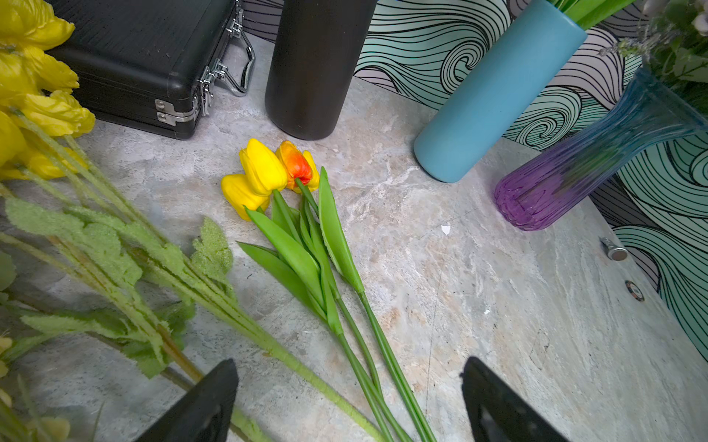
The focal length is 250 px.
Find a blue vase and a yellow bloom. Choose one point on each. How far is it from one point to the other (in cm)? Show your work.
Blue vase: at (544, 37), depth: about 26.5 cm
Yellow bloom: at (237, 190), depth: about 22.7 cm
Gap across the image: about 35.0 cm
Depth gap = 26.5 - 22.7 = 3.8 cm
Distance = sqrt(gap across the image^2 + depth gap^2) = sqrt(35.0^2 + 3.8^2) = 35.2 cm
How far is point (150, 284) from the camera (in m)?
0.196
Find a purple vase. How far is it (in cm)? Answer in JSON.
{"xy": [579, 171], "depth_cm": 35.9}
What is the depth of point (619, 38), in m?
0.521
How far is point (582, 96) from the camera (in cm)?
62.4
